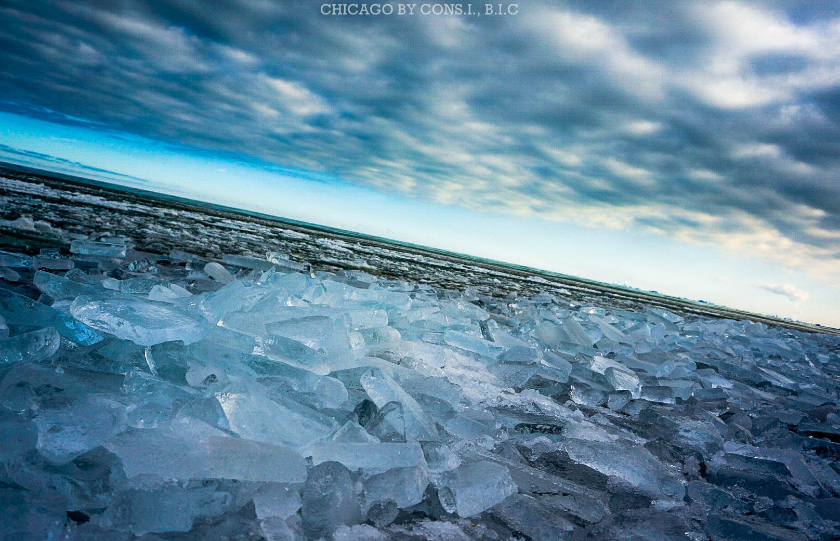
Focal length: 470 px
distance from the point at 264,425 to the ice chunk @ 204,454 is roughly six inches
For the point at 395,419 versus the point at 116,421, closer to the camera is the point at 116,421.
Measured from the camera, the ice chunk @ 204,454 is thirty-five inches away.
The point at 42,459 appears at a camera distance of thirty-three inches.
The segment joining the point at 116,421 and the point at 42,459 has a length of five inches.
